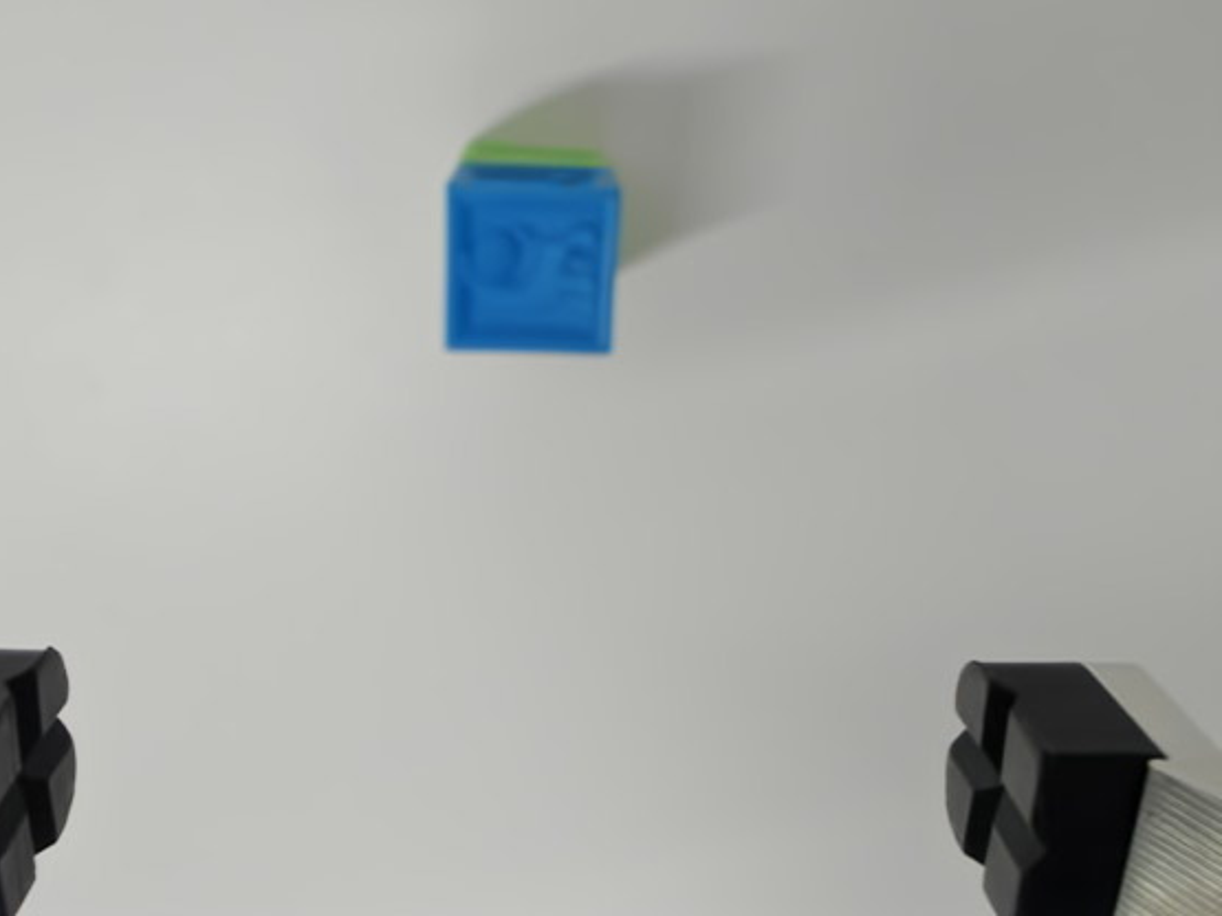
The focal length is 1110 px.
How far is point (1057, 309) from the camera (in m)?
0.45
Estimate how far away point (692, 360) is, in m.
0.46
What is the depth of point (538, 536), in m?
0.48
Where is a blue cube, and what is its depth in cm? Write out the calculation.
Pixel: (533, 227)
Edges: (450, 253), (617, 258)
Size in the image = sqrt((617 - 450)**2 + (258 - 253)**2) = 167 px
Physical size ~ 5.2 cm
Distance = focal length * physical size / size in the image = 1110 * 5.2 / 167 = 34.6 cm
